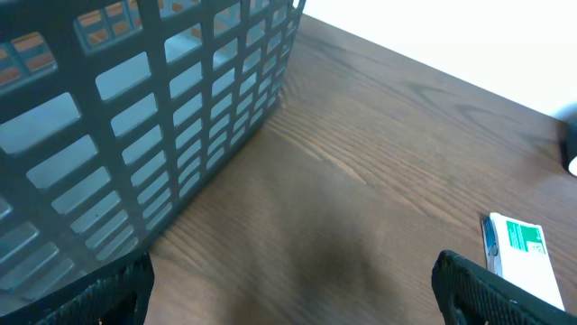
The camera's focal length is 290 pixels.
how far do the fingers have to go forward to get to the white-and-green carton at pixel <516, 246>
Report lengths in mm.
About 160 millimeters

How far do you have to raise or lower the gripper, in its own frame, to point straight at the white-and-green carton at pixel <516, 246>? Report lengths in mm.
Down: 136 millimeters

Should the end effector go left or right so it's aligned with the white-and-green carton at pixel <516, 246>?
Right

